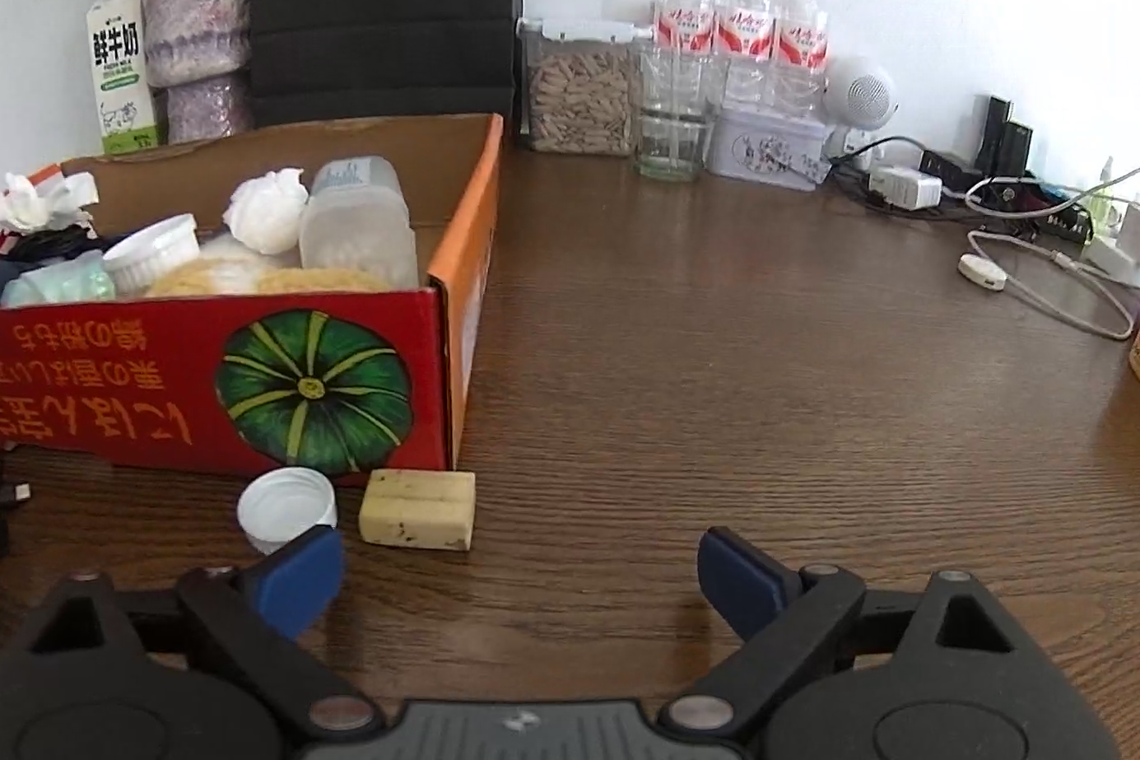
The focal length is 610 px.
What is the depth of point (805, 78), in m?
0.506
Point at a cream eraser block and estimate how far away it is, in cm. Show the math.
Pixel: (410, 508)
Opposite edges: (361, 507), (474, 511)
Size in pixels = √((474 − 361)² + (511 − 507)²) = 113 px
Physical size ≈ 3.2 cm
Depth = focal length × physical size ÷ size in pixels = 610 × 3.2 ÷ 113 = 17.3 cm
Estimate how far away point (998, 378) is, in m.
0.248
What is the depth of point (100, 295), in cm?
19.2
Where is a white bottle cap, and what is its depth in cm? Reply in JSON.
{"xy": [282, 505], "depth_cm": 16.9}
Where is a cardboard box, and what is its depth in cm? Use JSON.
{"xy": [122, 382], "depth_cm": 16.0}
